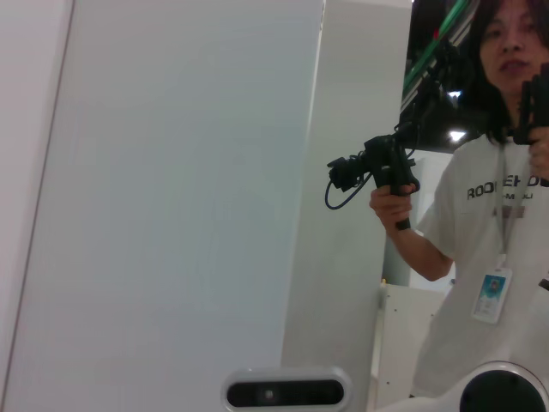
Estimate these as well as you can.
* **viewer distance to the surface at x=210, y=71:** 81 centimetres
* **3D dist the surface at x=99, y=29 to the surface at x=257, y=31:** 24 centimetres
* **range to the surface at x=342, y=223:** 185 centimetres
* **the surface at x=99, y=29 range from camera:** 80 centimetres
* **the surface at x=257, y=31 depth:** 82 centimetres
